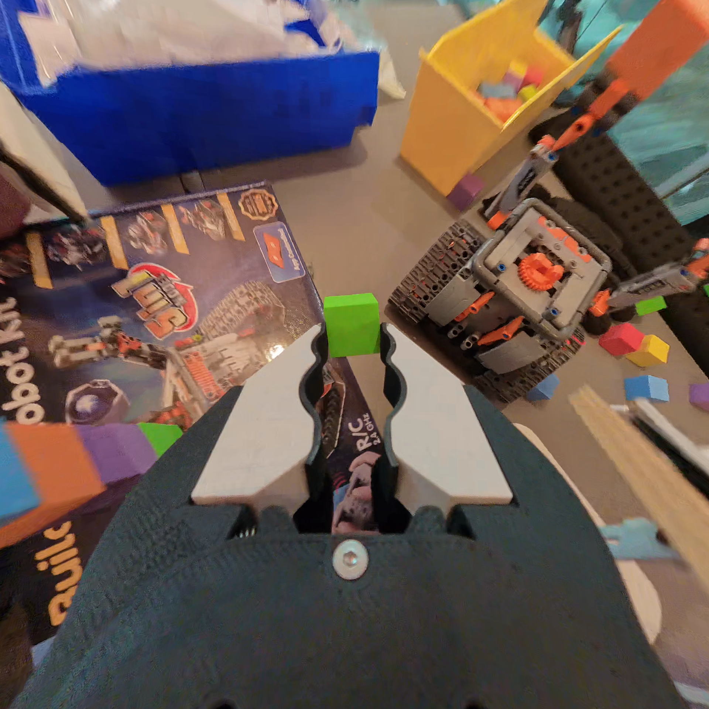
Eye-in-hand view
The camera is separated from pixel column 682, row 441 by 10.8 cm.
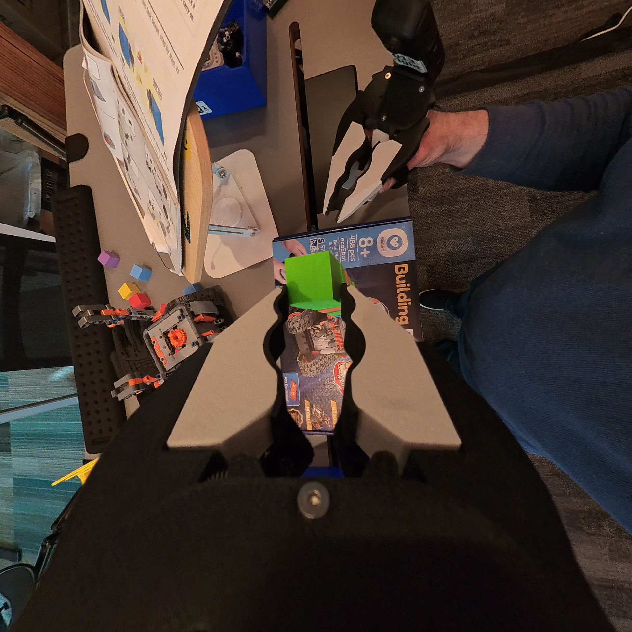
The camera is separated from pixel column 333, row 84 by 48.1 cm.
